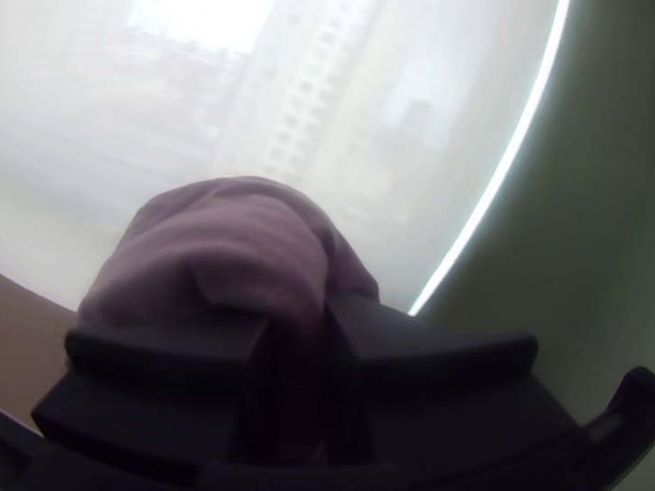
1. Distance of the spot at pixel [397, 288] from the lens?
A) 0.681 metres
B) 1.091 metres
A
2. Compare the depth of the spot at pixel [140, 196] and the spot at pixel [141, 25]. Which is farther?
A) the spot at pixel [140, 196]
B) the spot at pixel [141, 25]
A
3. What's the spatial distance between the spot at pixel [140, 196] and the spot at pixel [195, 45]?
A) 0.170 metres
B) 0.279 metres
B
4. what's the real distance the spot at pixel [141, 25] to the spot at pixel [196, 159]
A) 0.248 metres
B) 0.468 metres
A
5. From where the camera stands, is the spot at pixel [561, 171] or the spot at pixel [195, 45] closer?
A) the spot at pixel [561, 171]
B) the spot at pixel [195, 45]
B
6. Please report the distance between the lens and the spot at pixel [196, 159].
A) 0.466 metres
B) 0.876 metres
A
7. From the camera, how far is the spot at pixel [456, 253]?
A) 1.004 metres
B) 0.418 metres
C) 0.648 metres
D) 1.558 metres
C
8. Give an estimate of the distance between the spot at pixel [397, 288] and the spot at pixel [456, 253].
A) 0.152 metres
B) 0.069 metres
A
